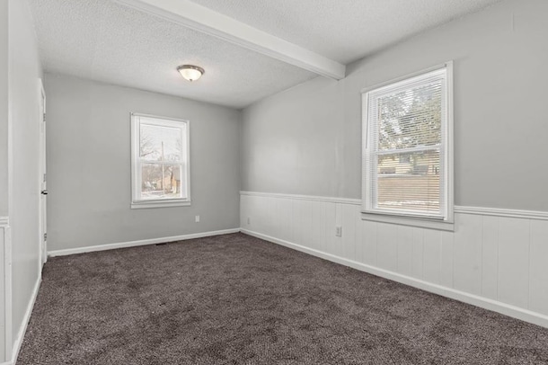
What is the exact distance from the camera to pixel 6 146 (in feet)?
5.42

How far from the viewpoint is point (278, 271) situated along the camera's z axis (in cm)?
334

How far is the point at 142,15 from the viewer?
259cm

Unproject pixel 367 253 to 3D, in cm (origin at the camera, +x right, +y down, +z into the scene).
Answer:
(110, 82, 335)

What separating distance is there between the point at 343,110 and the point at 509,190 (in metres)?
1.96

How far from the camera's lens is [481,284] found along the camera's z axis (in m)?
2.44

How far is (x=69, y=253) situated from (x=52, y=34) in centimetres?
279

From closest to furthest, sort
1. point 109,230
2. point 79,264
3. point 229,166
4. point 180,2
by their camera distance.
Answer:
point 180,2 < point 79,264 < point 109,230 < point 229,166

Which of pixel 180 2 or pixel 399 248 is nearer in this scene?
pixel 180 2

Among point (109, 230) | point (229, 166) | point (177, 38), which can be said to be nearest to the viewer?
point (177, 38)

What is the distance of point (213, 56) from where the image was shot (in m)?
3.40

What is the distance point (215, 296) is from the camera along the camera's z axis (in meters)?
2.64

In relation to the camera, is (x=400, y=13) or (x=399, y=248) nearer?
(x=400, y=13)

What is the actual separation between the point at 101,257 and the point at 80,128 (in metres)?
1.86

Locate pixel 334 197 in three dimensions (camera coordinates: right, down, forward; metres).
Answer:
(0.80, 0.20, 3.81)

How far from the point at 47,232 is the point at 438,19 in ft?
17.1

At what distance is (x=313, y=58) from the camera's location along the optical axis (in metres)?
3.35

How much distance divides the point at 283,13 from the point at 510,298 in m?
3.04

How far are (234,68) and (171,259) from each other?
2648 mm

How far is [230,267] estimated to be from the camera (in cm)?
350

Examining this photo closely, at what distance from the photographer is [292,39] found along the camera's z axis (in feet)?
9.99

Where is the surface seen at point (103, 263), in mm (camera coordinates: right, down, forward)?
(-2130, 1019, 3628)

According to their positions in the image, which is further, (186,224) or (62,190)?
(186,224)
